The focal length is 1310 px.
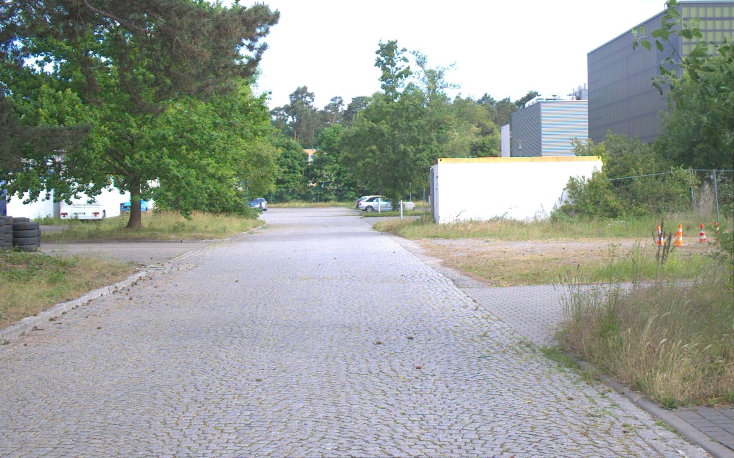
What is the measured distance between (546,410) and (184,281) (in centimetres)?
1556

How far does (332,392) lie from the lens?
34.2ft

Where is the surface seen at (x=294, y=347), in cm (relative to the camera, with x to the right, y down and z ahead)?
(-72, 126, 1351)

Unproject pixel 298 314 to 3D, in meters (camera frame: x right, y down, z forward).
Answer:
(-0.85, 1.17, 16.98)

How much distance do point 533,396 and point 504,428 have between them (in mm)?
1344

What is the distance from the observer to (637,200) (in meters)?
47.6

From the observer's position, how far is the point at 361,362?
483 inches

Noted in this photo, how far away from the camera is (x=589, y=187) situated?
48326 millimetres

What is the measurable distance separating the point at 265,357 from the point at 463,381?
2541 mm

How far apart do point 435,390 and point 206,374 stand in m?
2.15

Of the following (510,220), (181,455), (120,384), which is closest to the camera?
(181,455)

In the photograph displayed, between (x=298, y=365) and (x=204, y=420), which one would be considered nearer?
(x=204, y=420)

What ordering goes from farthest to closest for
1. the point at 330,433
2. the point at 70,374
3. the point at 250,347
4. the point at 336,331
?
the point at 336,331 → the point at 250,347 → the point at 70,374 → the point at 330,433

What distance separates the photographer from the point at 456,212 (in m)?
48.5

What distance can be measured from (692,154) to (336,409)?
147 feet

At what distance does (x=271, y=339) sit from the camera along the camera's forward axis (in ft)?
46.7

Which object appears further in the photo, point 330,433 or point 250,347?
point 250,347

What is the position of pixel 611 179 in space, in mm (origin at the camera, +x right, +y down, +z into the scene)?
(9060, -1640, 48063)

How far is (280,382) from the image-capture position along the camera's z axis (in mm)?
10881

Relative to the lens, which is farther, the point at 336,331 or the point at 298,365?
the point at 336,331

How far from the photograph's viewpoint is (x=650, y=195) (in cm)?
4745

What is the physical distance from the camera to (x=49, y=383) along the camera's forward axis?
36.9ft

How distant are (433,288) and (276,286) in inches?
116
